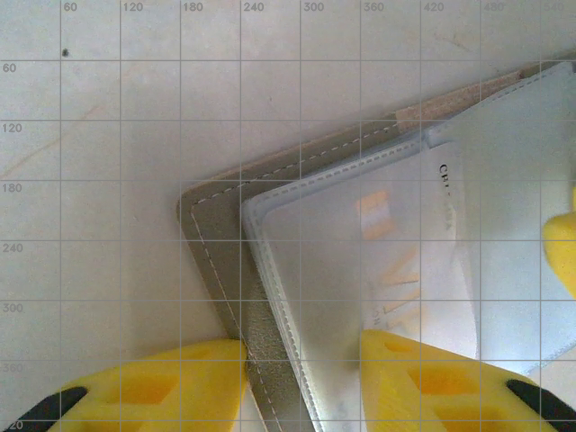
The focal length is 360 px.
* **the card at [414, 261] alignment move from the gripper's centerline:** Right: 31 mm, then up: 21 mm
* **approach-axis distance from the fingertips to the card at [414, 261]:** 9 mm
